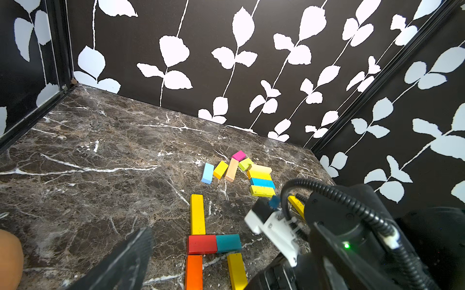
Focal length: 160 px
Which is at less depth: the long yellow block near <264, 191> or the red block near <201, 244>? the red block
